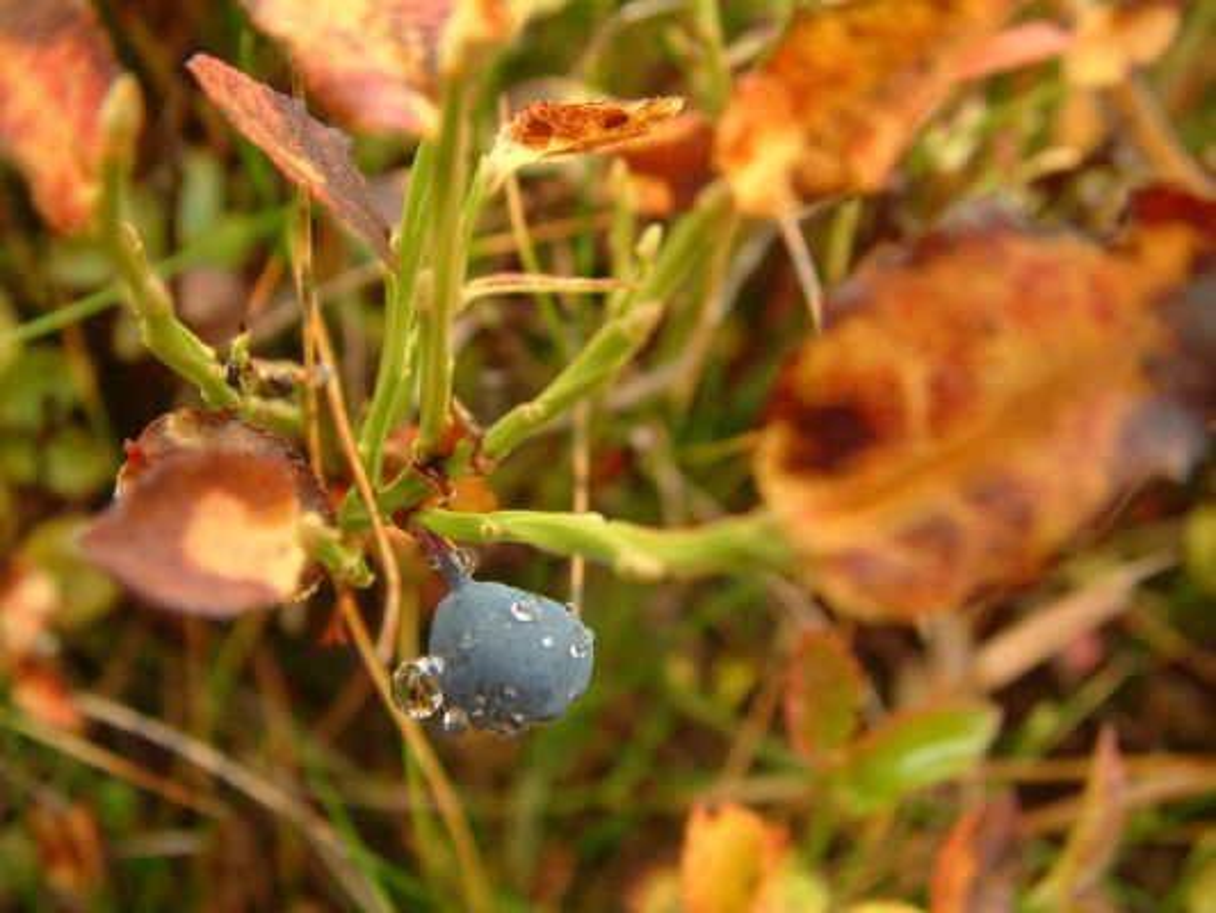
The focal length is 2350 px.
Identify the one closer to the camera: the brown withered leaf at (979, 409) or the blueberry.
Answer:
the brown withered leaf
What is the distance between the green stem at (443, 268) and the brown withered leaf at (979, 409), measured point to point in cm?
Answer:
3.0 cm
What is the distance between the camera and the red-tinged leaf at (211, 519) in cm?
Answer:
9.7 cm
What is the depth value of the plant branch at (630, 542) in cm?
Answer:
10.2 cm
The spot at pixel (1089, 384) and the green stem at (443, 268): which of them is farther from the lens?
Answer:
the green stem at (443, 268)
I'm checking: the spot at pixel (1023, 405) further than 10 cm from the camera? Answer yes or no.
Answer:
no
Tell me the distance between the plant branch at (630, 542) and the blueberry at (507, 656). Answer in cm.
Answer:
1.0 cm
